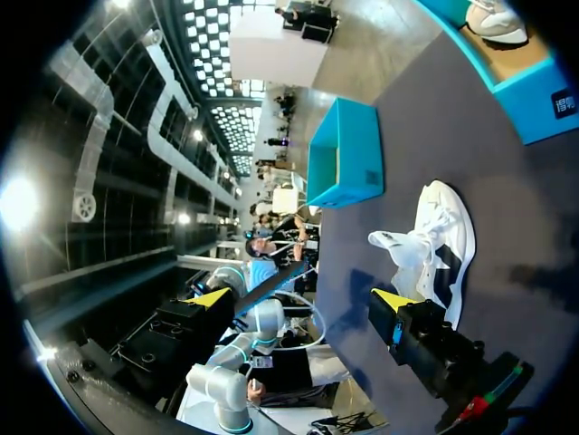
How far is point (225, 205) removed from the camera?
7.58m

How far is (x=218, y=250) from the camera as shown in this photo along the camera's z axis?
7095 mm

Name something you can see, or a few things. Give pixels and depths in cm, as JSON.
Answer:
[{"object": "shoe", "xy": [437, 241], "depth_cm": 23.4}]

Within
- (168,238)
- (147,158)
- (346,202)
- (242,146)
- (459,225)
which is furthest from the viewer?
(242,146)

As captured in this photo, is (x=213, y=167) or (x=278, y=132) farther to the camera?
(x=213, y=167)

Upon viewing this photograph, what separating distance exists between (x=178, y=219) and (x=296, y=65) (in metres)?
6.34

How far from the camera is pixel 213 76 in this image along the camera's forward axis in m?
4.60

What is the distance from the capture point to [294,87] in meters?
5.59

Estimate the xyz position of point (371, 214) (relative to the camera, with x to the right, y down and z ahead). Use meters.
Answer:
(0.213, -0.026, 0.562)

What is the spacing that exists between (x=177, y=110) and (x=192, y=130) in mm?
1288

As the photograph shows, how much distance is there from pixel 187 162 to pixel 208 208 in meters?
2.19

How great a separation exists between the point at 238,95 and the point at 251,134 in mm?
1768

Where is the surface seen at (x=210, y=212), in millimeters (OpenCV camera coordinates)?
(-3838, -428, 7283)

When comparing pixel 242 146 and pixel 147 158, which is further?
pixel 242 146

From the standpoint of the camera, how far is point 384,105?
46.8 cm

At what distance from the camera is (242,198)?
23.399 ft

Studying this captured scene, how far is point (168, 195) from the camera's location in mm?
5158

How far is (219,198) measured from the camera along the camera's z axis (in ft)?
24.38
